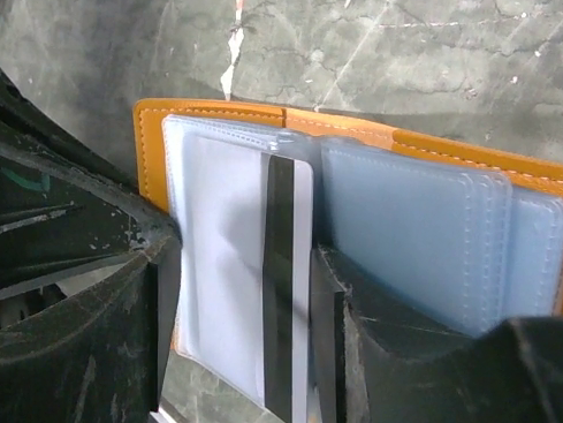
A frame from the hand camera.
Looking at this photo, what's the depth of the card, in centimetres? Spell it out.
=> Sixteen centimetres
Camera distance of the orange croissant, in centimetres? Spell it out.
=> Not in frame
